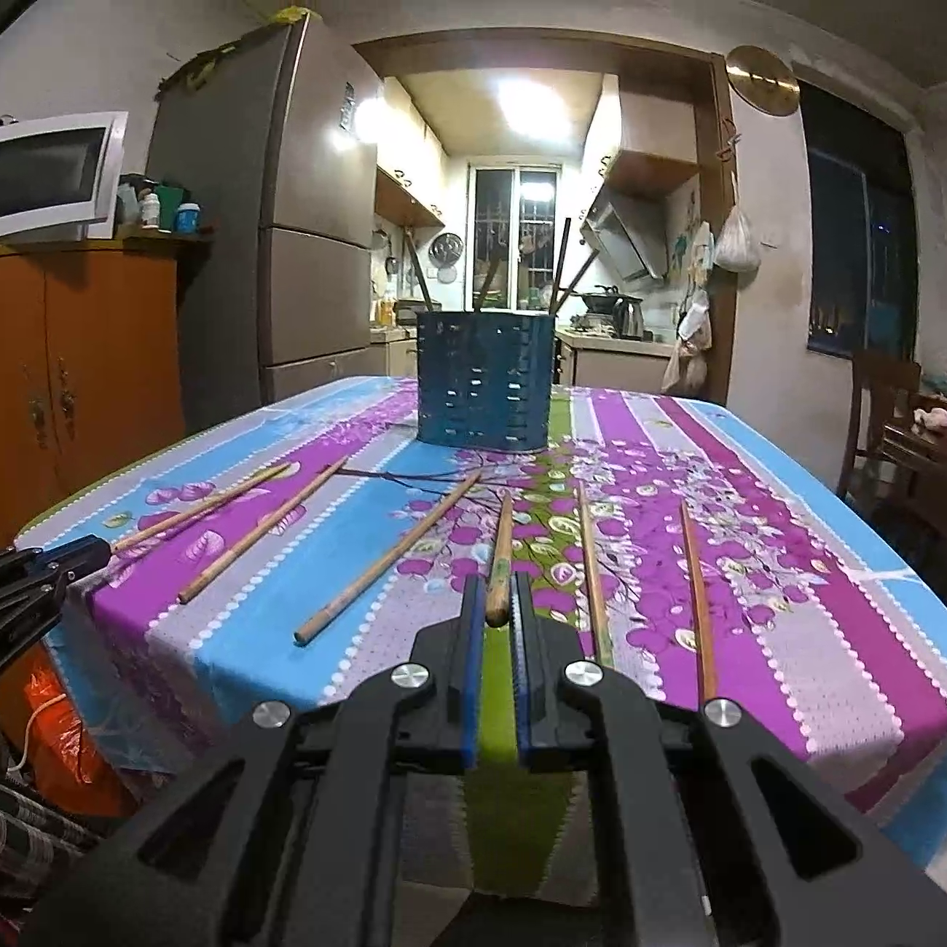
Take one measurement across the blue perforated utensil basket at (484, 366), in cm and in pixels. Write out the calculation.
Actual size ≈ 13.9 cm
Opposite edges: (418, 379), (550, 383)
Size in pixels = √((550 − 418)² + (383 − 379)²) = 132 px
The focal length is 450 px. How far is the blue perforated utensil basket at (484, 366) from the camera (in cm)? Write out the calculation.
Depth = focal length × actual size ÷ size in pixels = 450 × 13.9 ÷ 132 = 47.4 cm
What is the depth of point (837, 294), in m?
1.388
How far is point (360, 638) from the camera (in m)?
0.197
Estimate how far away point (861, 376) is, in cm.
141.1
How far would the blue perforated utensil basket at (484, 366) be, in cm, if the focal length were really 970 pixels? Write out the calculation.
Depth = focal length × actual size ÷ size in pixels = 970 × 13.9 ÷ 132 = 102.1 cm
